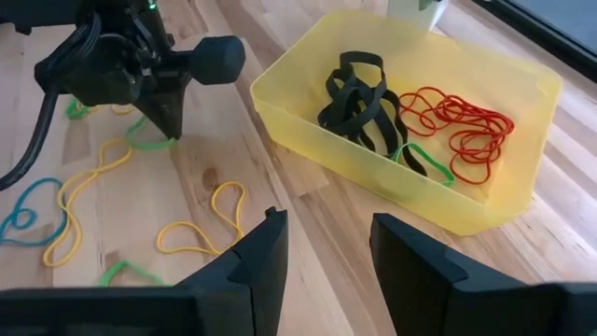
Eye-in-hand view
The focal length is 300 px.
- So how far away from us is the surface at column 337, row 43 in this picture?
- Maybe 39.5 centimeters.
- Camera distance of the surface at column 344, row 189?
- Its depth is about 30.8 centimeters.
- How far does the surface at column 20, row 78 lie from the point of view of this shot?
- Close to 41.6 centimeters.
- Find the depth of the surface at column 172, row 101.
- Around 28.8 centimeters.
